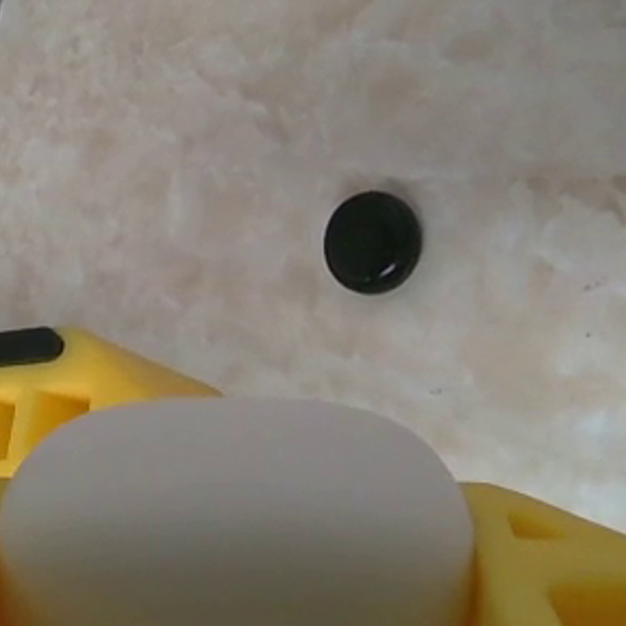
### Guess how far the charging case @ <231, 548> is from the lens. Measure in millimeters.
71

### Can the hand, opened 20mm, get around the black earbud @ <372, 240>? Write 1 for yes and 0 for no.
0

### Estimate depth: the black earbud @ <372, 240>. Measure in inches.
15.8

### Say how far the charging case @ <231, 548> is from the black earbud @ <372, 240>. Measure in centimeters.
33.7

